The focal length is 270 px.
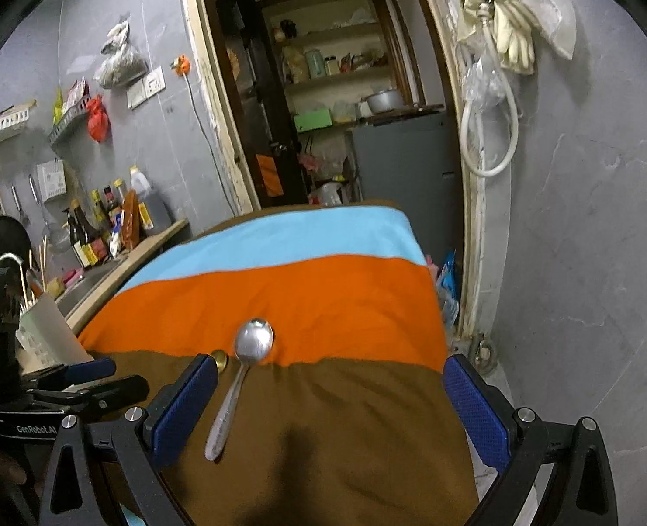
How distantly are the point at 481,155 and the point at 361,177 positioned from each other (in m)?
0.527

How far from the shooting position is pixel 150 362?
231 millimetres

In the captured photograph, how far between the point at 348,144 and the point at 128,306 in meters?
1.131

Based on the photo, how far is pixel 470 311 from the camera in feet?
3.035

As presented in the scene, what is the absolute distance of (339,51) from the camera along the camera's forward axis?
60.70 inches

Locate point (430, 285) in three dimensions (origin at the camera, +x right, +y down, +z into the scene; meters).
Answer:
(0.123, 0.025, 0.291)

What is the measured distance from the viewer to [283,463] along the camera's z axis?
0.126 m

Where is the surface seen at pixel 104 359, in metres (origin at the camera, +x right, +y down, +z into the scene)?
(-0.212, 0.088, 0.181)

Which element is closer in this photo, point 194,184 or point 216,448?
point 216,448

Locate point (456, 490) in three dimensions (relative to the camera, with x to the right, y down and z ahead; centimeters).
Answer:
(7.8, 13.2, 9.9)

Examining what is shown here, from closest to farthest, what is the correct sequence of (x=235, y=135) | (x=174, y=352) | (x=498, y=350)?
(x=174, y=352) < (x=235, y=135) < (x=498, y=350)

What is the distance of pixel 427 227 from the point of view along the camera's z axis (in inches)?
45.98

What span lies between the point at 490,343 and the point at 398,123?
97.7 centimetres

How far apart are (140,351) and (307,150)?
1932mm

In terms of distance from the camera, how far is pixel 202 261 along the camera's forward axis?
40.6cm

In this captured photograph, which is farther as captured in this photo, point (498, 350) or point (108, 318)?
point (498, 350)

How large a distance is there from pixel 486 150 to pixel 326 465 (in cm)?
81.1

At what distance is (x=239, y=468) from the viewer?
0.124 metres

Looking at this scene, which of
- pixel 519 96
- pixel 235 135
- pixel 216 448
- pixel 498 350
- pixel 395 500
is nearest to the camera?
pixel 395 500

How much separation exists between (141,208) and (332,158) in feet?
4.932

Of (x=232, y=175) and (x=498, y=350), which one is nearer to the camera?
(x=232, y=175)

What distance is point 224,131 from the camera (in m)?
0.704

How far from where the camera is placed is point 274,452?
0.435 ft
